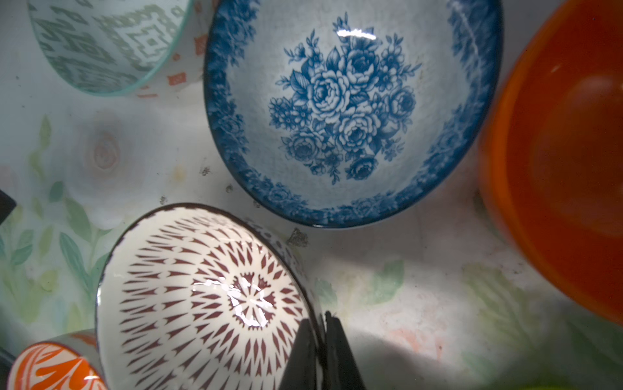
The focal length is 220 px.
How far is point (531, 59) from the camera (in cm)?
6.8
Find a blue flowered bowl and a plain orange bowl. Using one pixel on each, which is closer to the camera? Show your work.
Blue flowered bowl: pixel (349, 90), depth ≈ 12.6 cm
Plain orange bowl: pixel (552, 140), depth ≈ 10.2 cm
Comparison: 10.2 < 12.6
Answer: plain orange bowl
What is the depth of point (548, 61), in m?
0.074
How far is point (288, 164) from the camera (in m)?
0.122
